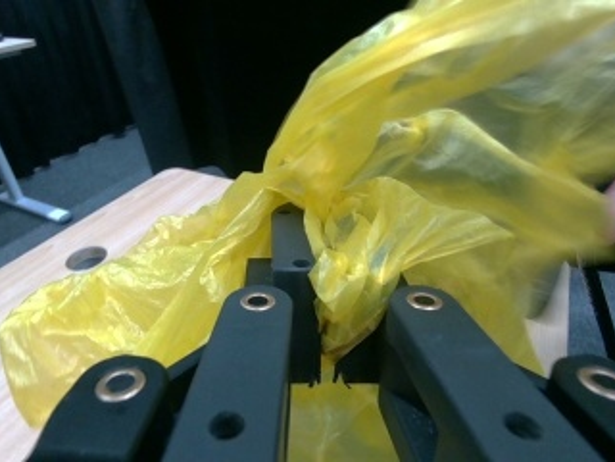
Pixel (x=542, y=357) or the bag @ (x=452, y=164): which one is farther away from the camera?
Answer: pixel (x=542, y=357)
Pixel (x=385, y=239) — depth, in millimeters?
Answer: 93 millimeters
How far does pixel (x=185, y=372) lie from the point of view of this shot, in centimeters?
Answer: 6.8 centimeters
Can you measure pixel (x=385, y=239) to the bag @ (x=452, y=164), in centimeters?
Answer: 3.0 centimeters
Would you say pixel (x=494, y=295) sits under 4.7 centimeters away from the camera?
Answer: nope
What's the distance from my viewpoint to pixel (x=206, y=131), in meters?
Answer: 1.498 meters
